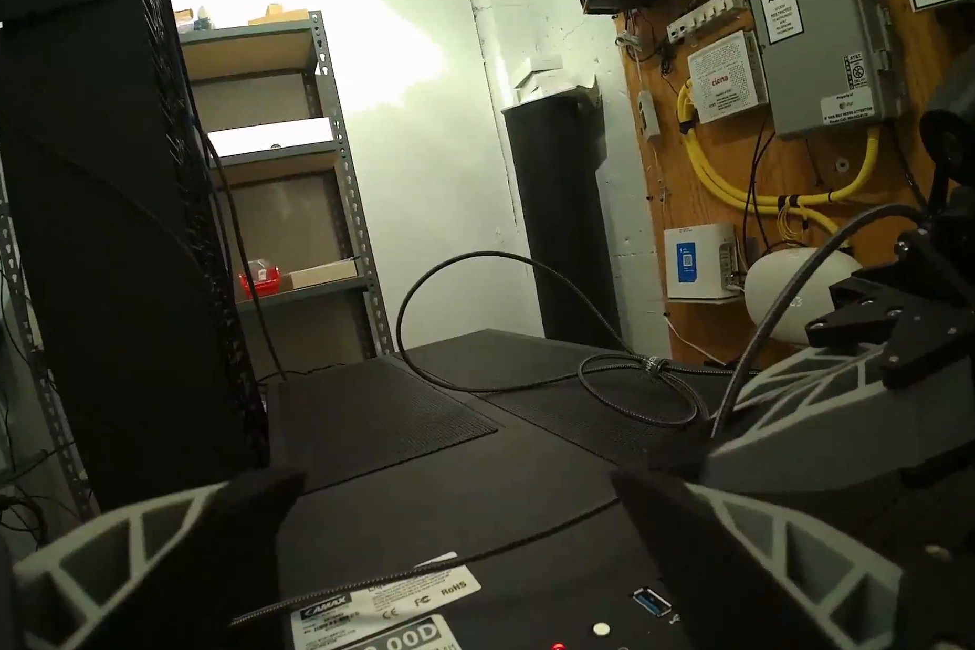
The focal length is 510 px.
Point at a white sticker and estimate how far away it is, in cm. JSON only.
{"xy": [334, 621], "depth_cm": 18.1}
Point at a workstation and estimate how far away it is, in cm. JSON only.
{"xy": [455, 567], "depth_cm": 20.2}
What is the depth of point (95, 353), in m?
0.39
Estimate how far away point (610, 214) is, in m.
1.76
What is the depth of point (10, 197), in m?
0.35
